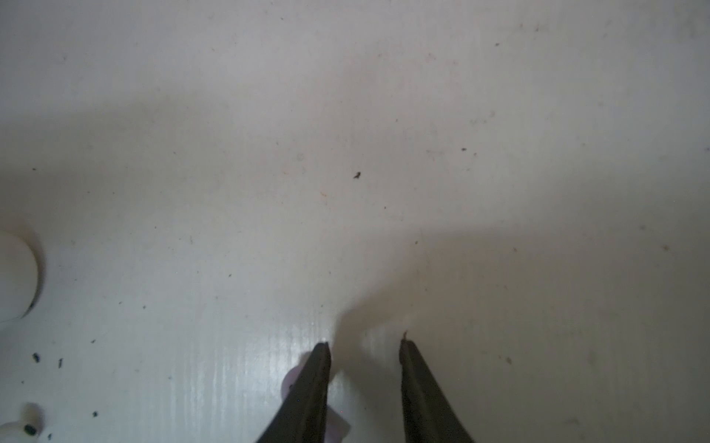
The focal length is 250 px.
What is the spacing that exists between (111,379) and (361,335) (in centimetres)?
12.4

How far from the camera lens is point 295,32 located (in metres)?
0.116

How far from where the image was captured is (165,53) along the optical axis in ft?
0.419

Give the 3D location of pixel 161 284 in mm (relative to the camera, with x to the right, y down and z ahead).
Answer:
(-96, 31, 117)

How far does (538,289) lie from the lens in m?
0.092

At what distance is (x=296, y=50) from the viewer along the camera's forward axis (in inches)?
4.53

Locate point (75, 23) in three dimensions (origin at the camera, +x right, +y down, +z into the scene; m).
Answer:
(-0.162, -0.101, 0.140)

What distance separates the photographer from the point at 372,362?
0.101m

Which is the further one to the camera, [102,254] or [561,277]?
[102,254]

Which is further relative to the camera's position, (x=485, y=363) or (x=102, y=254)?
(x=102, y=254)

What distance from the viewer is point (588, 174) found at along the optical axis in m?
0.092

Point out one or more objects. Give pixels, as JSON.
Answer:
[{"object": "loose lilac earbud", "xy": [289, 379]}]

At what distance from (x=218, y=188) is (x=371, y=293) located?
8.3cm

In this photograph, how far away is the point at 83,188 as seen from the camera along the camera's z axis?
5.11 inches

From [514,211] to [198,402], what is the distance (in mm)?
154

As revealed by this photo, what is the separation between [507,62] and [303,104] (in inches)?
3.39

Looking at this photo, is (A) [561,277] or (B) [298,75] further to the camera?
(B) [298,75]

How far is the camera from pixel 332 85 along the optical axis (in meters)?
0.111
